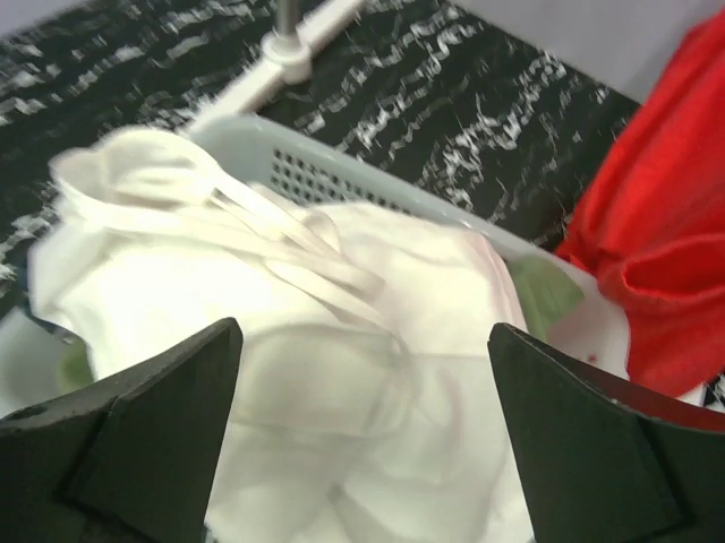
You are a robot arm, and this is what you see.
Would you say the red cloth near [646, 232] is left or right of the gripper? right
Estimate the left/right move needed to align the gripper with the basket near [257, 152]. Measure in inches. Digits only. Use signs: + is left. 3.4
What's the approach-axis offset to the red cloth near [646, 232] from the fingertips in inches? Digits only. 6.2
